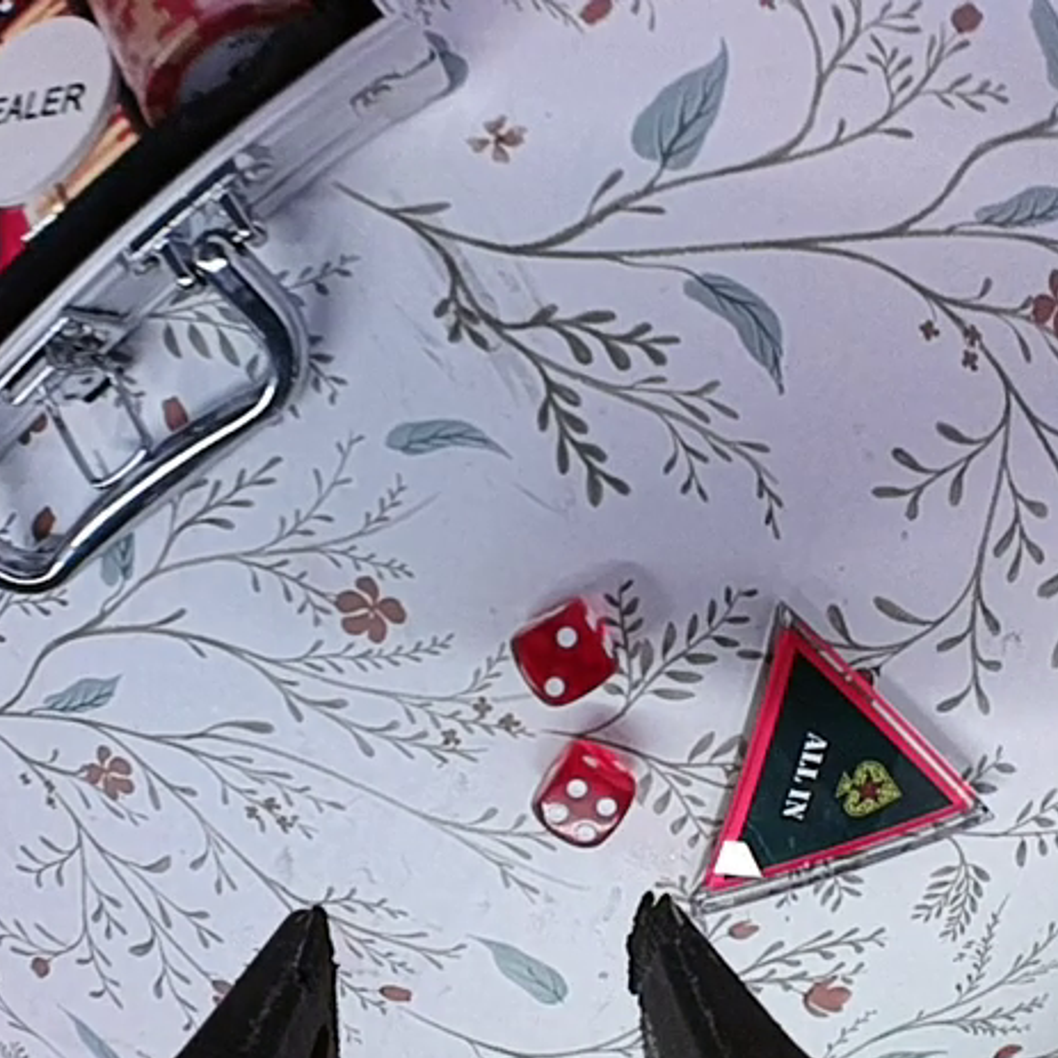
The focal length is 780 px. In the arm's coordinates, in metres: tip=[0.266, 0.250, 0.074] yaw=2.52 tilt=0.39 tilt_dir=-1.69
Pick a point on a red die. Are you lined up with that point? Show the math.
Red die: pixel (563, 652)
Going straight down, the gripper lands at: (535, 785)
Offset right in the image ≈ 0.006 m
Offset up in the image ≈ 0.026 m
Image right, in the arm's axes = (cos(yaw), sin(yaw)) = (cos(2.52), sin(2.52)) = (-0.813, 0.582)
Image up, in the arm's axes = (-sin(yaw), cos(yaw)) = (-0.582, -0.813)
Move = offset right × image right + offset up × image up = 0.006 × (-0.813, 0.582) + 0.026 × (-0.582, -0.813) = (-0.020, -0.018) m
New position = tip + move = (0.266, 0.250) + (-0.020, -0.018) = (0.246, 0.232) m
Length of the move = √((-0.020)² + (-0.018)²) = 0.027 m
Lined up (within 0.02 m)? 0.027 ≥ 0.02, so no
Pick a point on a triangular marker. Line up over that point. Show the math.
Triangular marker: pixel (842, 787)
Going straight down, the gripper lands at: (535, 785)
Offset right in the image ≈ 0.063 m
Offset up in the image ≈ -0.004 m
Image right, in the arm's axes = (cos(yaw), sin(yaw)) = (cos(2.52), sin(2.52)) = (-0.813, 0.582)
Image up, in the arm's axes = (-sin(yaw), cos(yaw)) = (-0.582, -0.813)
Move = offset right × image right + offset up × image up = 0.063 × (-0.813, 0.582) + (-0.004) × (-0.582, -0.813) = (-0.049, 0.040) m
New position = tip + move = (0.266, 0.250) + (-0.049, 0.040) = (0.217, 0.290) m
Length of the move = √((-0.049)² + 0.040²) = 0.063 m
Lined up to begin with (within 0.02 m)? 0.063 ≥ 0.02, so no
